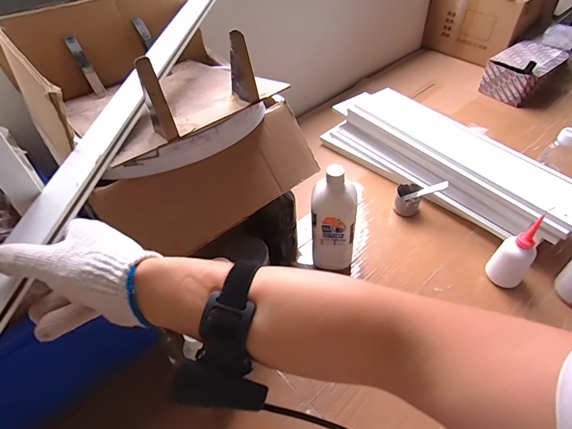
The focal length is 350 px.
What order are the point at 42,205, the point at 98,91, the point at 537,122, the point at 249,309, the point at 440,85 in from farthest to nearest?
the point at 440,85 > the point at 537,122 > the point at 98,91 > the point at 42,205 > the point at 249,309

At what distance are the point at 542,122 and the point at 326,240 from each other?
0.964 metres

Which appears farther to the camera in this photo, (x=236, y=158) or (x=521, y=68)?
(x=521, y=68)

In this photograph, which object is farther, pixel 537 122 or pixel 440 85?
pixel 440 85

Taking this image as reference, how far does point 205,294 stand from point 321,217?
14.06 inches

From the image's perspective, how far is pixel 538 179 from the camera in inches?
28.27

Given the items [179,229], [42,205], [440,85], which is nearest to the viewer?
[42,205]

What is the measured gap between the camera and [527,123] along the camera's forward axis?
1.147m

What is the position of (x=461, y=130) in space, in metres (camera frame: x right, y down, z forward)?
(0.424, -0.204, 0.829)

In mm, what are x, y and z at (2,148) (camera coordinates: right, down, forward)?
(-256, -60, 341)

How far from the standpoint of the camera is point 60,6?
603 millimetres

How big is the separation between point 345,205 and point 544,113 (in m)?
0.983

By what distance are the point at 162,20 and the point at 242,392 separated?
2.239ft

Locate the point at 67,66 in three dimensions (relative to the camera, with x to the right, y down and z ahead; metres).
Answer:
(-0.363, -0.248, 0.622)

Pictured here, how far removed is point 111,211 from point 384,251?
1.616ft

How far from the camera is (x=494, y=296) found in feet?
2.095

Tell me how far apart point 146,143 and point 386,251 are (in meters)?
0.488

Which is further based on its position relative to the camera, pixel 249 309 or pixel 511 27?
pixel 511 27

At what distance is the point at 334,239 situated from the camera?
24.95 inches

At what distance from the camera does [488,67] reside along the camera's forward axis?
1.233m

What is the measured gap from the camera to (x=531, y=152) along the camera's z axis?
1001mm

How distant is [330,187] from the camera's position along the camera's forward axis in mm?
573

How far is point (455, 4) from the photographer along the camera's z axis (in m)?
1.393
